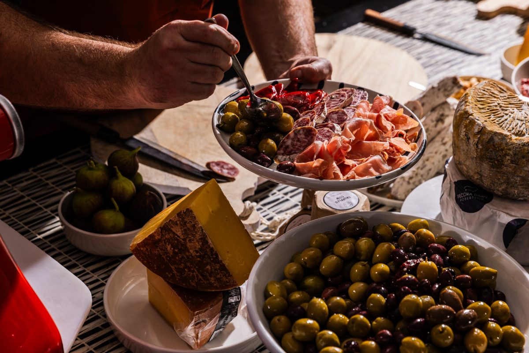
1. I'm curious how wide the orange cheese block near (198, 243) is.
5.8 inches
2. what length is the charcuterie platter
11.1 inches
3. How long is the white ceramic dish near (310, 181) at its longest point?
10.0 inches
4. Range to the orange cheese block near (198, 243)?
36.0 inches
